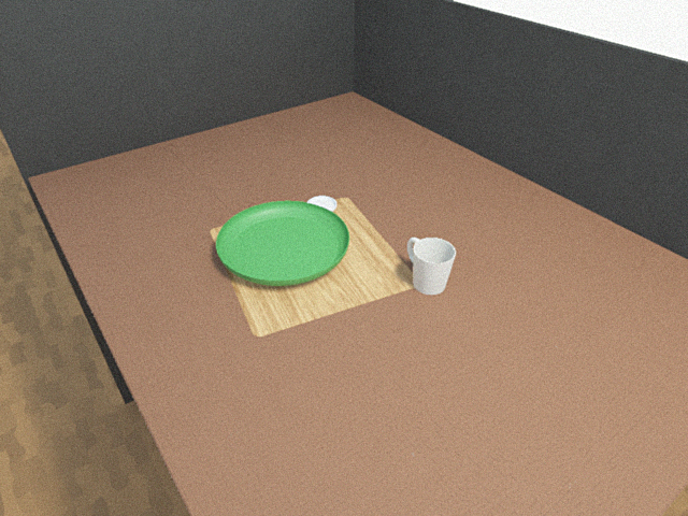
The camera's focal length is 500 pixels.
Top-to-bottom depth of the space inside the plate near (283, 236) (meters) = 0.03
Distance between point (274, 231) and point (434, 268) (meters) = 0.36
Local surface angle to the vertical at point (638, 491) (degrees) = 90
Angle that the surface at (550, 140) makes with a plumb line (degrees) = 0
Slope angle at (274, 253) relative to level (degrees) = 0
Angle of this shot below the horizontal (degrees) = 39
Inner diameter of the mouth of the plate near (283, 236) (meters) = 0.26
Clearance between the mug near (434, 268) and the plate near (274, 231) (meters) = 0.11
